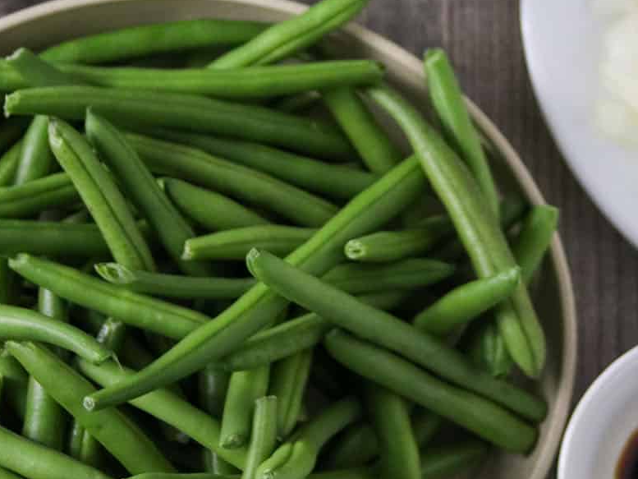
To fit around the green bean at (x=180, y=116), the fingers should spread 10 millimetres.
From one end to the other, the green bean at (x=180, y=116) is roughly 94 millimetres.
